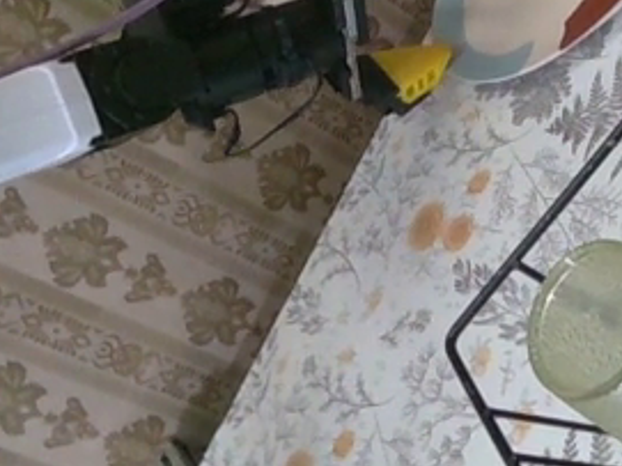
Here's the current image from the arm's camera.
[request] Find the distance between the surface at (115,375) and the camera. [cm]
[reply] 83.6 centimeters
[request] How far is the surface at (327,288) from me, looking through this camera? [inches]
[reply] 29.5 inches
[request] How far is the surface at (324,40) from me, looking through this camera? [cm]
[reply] 60.8 centimeters
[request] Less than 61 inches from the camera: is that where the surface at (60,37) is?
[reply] yes
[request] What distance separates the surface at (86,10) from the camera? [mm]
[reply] 752 millimeters
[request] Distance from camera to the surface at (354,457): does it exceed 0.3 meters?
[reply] yes
